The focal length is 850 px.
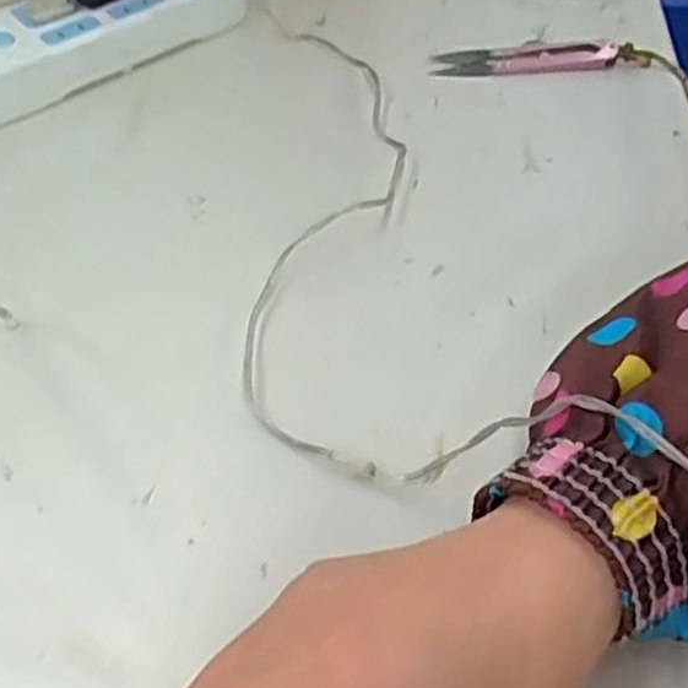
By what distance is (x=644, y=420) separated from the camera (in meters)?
0.234

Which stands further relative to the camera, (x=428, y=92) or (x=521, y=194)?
(x=428, y=92)

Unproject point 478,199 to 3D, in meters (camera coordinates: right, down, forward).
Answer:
(0.064, -0.068, 0.398)

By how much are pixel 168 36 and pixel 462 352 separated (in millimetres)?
299

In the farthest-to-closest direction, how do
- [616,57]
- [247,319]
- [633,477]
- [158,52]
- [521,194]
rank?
[158,52] → [616,57] → [521,194] → [247,319] → [633,477]

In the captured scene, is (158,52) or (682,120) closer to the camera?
(682,120)

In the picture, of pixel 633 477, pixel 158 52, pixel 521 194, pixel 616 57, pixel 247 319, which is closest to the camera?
pixel 633 477

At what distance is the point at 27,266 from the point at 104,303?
47mm

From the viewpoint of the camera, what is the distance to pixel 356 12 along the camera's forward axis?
53.5 centimetres

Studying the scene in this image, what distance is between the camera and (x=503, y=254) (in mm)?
377

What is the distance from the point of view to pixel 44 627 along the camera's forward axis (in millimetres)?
282

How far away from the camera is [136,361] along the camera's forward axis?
354 millimetres

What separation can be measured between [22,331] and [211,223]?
0.101 m

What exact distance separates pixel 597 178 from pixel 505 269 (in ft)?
0.250

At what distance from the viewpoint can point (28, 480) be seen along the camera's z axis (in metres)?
0.322

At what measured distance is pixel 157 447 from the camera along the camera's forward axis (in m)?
0.324

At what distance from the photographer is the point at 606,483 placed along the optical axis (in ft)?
0.732

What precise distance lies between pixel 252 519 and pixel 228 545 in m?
0.012

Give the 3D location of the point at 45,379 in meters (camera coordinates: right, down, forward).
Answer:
(-0.122, 0.015, 0.351)

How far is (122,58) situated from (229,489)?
312 millimetres

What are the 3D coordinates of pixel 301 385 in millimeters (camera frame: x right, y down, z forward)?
(-17, 17, 338)

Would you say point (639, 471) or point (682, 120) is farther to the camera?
point (682, 120)

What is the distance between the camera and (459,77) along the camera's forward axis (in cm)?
47.5
